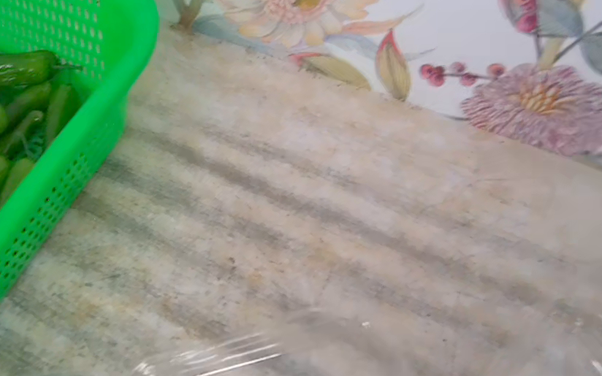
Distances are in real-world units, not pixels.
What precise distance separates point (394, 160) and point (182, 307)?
0.19m

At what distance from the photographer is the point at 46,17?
13.93 inches

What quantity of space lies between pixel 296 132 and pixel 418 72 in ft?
0.32

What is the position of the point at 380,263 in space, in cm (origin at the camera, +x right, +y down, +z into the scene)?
(5.0, 4.8, 35.1)

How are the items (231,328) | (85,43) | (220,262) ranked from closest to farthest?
(231,328)
(220,262)
(85,43)

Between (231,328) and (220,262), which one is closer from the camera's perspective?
(231,328)

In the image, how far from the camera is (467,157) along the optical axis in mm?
413

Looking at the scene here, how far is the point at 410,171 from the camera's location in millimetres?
397

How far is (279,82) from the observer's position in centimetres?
42.5

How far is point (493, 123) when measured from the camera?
423mm

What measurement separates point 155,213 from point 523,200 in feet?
0.87

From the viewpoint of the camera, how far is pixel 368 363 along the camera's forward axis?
311 millimetres

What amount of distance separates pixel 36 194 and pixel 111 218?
0.354 feet

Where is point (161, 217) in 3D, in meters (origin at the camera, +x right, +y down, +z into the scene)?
(-0.101, 0.020, 0.338)

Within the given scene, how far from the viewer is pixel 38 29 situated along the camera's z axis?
14.28 inches

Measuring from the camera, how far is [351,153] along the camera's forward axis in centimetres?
39.7

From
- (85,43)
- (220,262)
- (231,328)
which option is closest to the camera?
(231,328)

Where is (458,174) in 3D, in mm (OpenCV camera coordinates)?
(111, -8, 403)

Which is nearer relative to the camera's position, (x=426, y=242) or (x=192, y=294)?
(x=192, y=294)

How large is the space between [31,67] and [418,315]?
318mm

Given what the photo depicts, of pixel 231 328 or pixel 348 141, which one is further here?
pixel 348 141

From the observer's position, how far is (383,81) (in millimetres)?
423

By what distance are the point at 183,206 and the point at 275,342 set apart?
112mm
